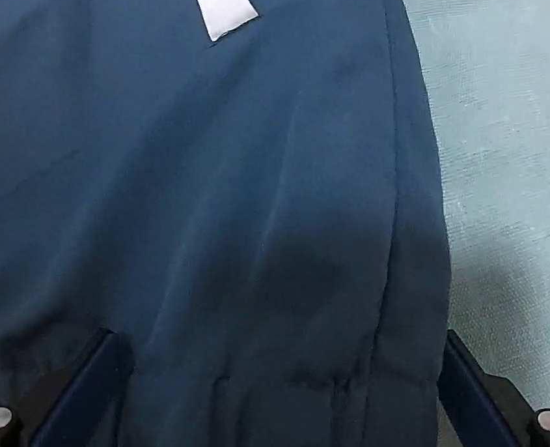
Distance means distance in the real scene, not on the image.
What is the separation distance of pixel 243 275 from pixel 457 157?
0.07 meters

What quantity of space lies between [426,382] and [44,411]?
8.9 cm

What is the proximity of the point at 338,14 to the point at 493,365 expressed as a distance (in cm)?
11.2

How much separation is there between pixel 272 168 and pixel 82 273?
63 mm

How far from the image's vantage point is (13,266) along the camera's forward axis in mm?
111

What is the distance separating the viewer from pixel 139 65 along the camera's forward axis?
12.0 centimetres

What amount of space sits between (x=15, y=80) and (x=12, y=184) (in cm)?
4.2

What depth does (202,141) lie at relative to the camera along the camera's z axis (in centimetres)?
11.2

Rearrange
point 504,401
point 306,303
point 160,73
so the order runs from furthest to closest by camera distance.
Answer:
point 160,73 > point 306,303 > point 504,401

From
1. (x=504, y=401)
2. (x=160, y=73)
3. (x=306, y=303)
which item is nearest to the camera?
(x=504, y=401)

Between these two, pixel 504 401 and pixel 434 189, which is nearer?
pixel 504 401

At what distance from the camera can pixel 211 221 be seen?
10.4 cm

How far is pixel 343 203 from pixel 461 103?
63mm

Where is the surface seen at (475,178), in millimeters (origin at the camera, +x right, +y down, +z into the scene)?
(62, -14, 113)

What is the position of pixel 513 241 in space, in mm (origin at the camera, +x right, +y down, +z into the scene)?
(72, 5, 107)

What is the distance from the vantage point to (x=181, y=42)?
0.389 ft

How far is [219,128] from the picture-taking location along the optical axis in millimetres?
112

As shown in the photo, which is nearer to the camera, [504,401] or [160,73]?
[504,401]

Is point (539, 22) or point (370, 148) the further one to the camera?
point (539, 22)

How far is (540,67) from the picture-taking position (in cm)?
11.8

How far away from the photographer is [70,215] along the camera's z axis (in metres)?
0.11

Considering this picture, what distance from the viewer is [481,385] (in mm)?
79

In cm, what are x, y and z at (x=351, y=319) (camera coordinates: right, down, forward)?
(1.8, 2.2, 9.2)
